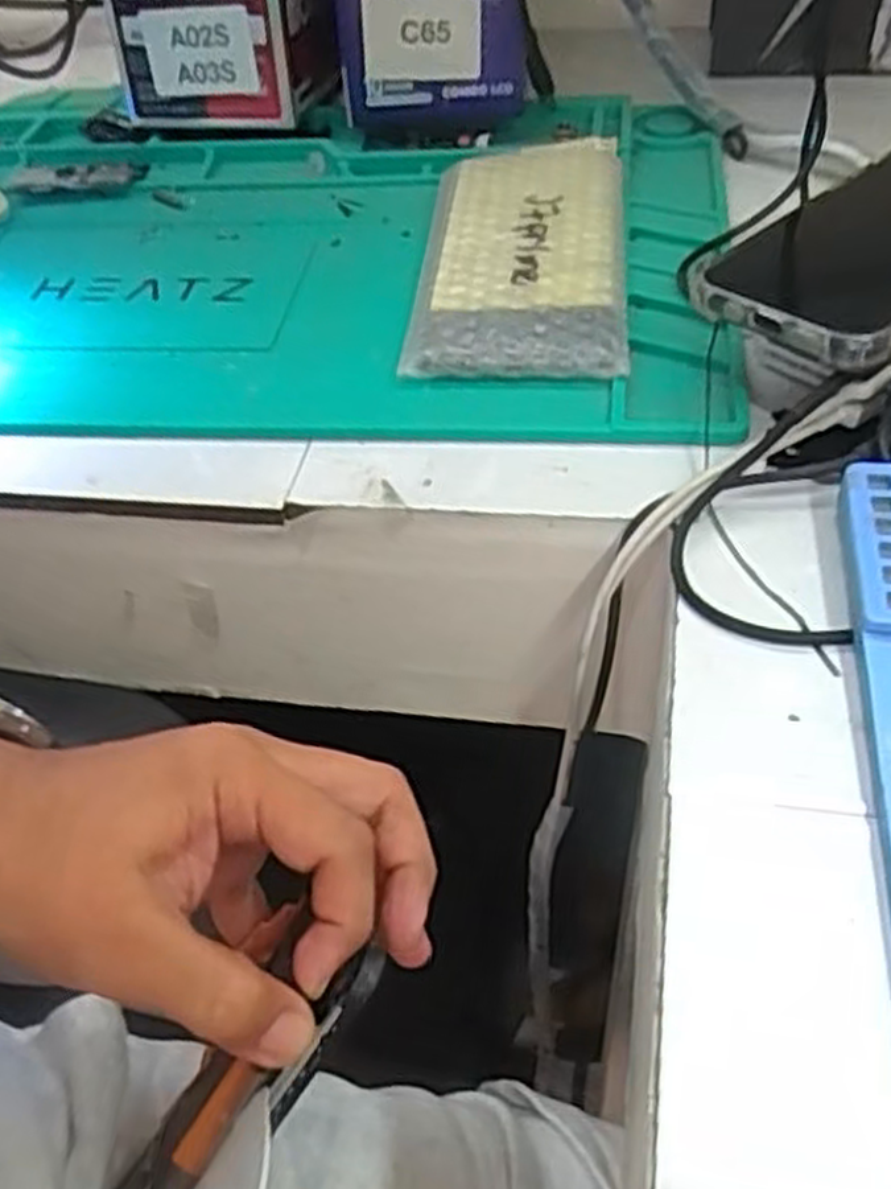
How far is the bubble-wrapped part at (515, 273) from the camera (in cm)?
47.1
